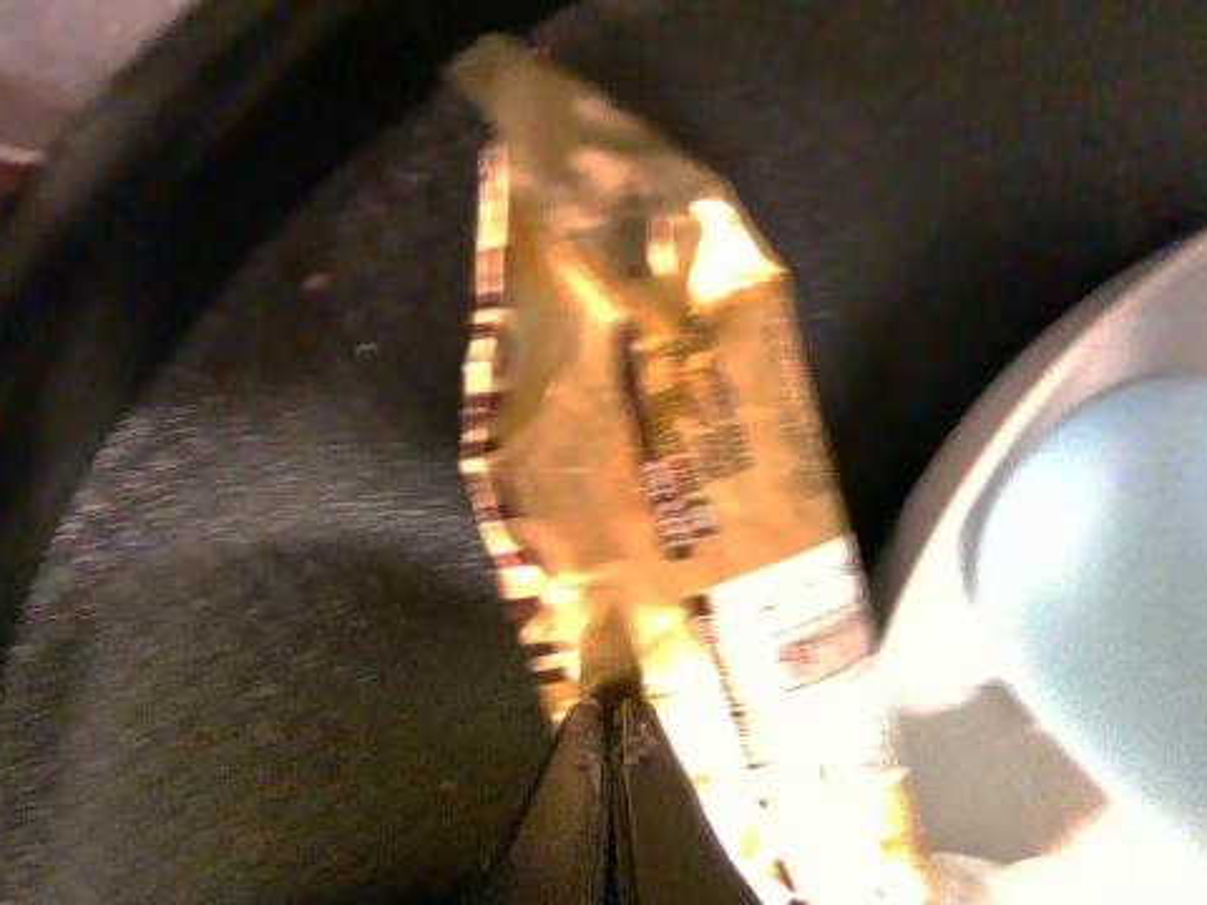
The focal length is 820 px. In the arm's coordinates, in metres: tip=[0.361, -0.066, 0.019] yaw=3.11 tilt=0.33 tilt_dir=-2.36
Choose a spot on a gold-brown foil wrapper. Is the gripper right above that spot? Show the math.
Gold-brown foil wrapper: at (650, 473)
Where the gripper would land: (571, 639)
Gap right in the image: about 0.005 m
Gap up in the image: about 0.031 m
Image right, in the arm's axes = (cos(yaw), sin(yaw)) = (cos(3.11), sin(3.11)) = (-1.000, 0.032)
Image up, in the arm's axes = (-sin(yaw), cos(yaw)) = (-0.032, -1.000)
Move = gap right * image right + gap up * image up = 0.005 * (-1.000, 0.032) + 0.031 * (-0.032, -1.000) = (-0.006, -0.031) m
Goal = tip + move = (0.361, -0.066) + (-0.006, -0.031) = (0.355, -0.097) m
Length of the move = sqrt((-0.006)^2 + (-0.031)^2) = 0.032 m
Lined up (within 0.02 m)? 0.032 >= 0.02, so no
